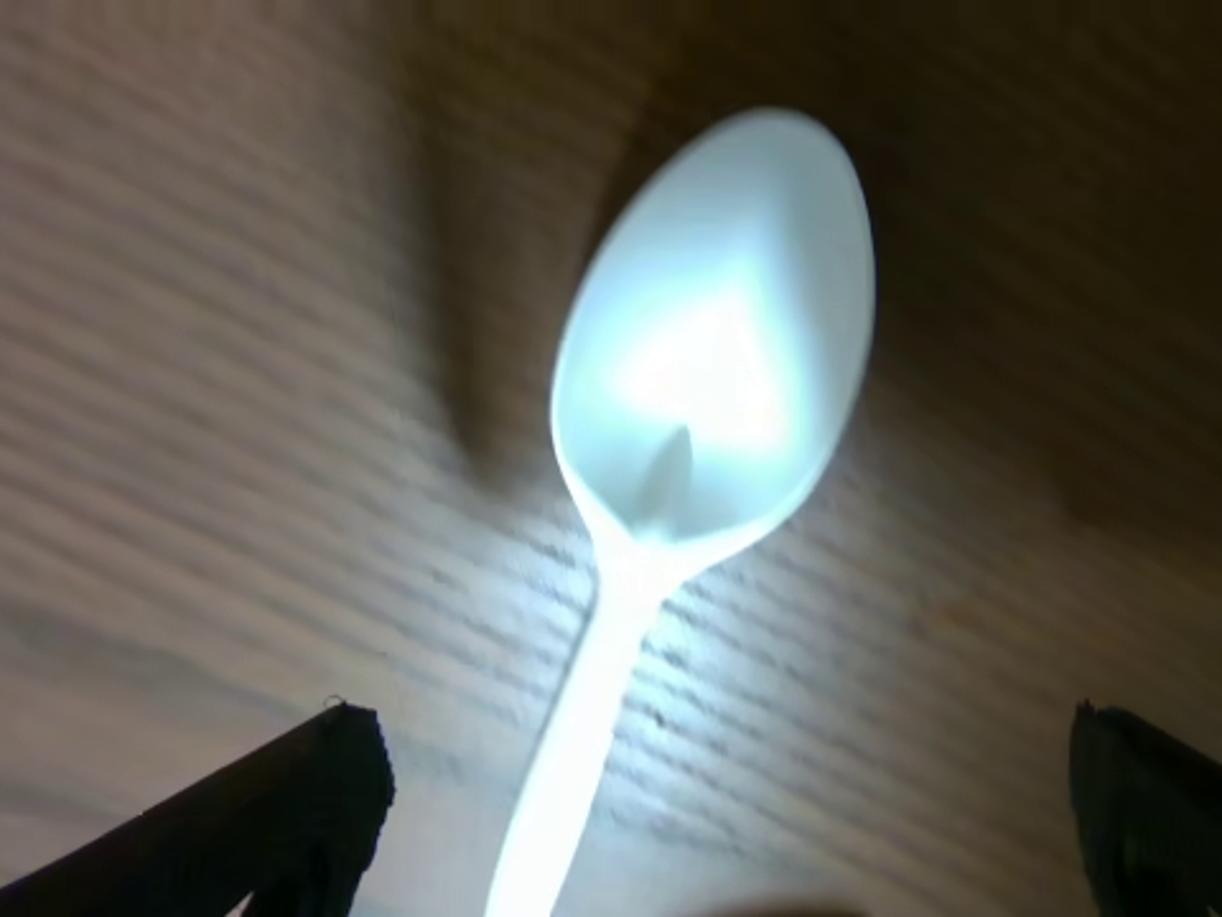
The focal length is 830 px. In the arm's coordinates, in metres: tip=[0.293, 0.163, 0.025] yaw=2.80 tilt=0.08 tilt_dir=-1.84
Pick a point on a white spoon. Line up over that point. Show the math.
White spoon: pixel (716, 345)
Spot straight below the gripper: (715, 579)
Error right in the picture ≈ 0.000 m
Error up in the picture ≈ 0.040 m
Picture right, in the arm's axes = (cos(yaw), sin(yaw)) = (cos(2.80), sin(2.80)) = (-0.942, 0.335)
Picture up, in the arm's axes = (-sin(yaw), cos(yaw)) = (-0.335, -0.942)
Move = error right × picture right + error up × picture up = 0.000 × (-0.942, 0.335) + 0.040 × (-0.335, -0.942) = (-0.013, -0.038) m
New position = tip + move = (0.293, 0.163) + (-0.013, -0.038) = (0.280, 0.125) m
Length of the move = √((-0.013)² + (-0.038)²) = 0.040 m
Lined up before the move (within 0.02 m)? 0.040 ≥ 0.02, so no
